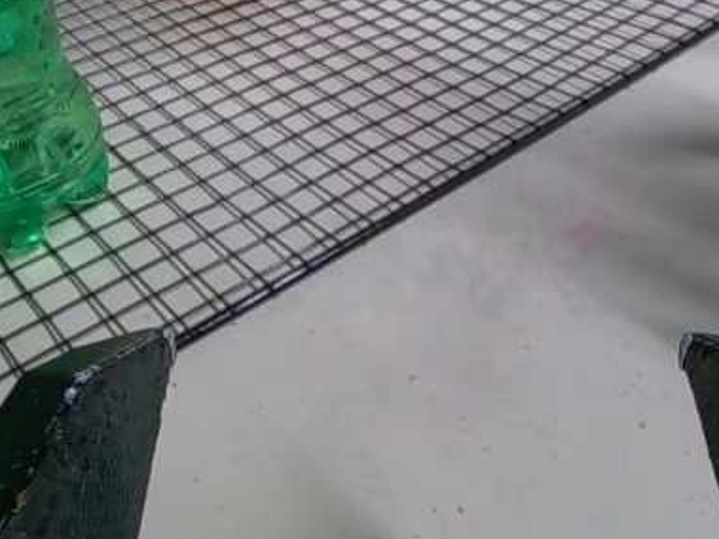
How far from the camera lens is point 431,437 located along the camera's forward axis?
0.542 ft

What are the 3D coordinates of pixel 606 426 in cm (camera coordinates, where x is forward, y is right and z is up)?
(16.6, 5.5, -3.5)

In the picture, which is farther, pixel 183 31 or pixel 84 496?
pixel 183 31

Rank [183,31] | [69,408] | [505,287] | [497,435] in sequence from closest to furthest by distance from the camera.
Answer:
[69,408]
[497,435]
[505,287]
[183,31]

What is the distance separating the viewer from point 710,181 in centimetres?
23.1

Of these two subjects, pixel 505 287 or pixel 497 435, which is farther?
pixel 505 287

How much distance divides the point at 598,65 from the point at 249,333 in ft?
0.59

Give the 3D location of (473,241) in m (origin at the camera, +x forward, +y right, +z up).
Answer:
(0.213, 0.032, 0.008)

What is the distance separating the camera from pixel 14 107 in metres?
0.20

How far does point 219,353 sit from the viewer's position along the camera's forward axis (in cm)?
18.5

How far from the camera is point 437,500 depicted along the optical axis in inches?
6.05

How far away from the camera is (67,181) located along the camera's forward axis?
21.9 cm

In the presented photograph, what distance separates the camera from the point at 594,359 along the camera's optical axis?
0.18 m

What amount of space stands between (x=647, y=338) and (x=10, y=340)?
162 mm

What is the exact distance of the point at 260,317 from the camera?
19.4cm

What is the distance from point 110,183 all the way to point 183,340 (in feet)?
0.26

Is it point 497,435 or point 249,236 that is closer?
point 497,435

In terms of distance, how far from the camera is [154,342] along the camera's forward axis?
0.316 ft

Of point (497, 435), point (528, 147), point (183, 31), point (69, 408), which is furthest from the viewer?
point (183, 31)

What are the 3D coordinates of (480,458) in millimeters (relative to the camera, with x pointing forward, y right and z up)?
(161, 26, -41)

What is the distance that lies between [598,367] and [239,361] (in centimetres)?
8.7

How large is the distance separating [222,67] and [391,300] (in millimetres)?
143

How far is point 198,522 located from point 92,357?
0.264ft
